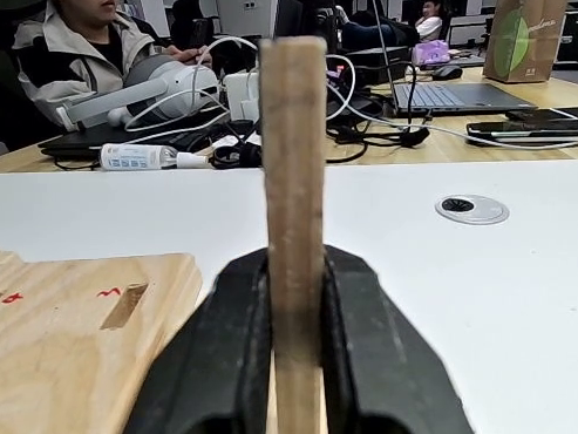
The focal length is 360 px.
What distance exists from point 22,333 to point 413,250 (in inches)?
9.73

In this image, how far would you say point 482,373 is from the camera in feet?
0.545

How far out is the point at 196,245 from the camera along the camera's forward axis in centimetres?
29.6

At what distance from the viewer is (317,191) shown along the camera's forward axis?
73mm

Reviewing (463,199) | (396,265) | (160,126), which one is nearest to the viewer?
(396,265)

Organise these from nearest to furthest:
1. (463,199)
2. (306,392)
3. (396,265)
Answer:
(306,392) → (396,265) → (463,199)

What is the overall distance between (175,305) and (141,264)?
50 mm

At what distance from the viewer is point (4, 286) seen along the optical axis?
0.220m

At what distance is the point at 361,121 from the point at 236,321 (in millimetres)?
644

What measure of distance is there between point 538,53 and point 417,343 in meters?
1.150

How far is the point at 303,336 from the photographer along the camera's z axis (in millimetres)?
82

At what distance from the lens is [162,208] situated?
1.220 feet

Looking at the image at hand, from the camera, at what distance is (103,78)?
1045 millimetres

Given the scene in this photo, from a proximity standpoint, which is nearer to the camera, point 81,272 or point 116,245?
point 81,272

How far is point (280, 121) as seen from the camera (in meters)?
0.071

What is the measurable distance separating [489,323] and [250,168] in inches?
13.23

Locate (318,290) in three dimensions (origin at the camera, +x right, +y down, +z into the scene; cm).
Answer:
(0.7, 1.6, 7.9)

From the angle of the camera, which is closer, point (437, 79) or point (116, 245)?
point (116, 245)

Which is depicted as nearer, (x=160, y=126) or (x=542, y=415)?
(x=542, y=415)

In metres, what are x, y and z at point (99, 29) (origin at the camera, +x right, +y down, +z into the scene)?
(-0.544, -0.535, 1.057)

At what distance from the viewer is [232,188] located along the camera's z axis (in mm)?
405

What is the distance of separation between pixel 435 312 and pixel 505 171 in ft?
0.842

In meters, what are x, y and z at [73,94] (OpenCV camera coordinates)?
(-0.563, -0.319, 0.957)
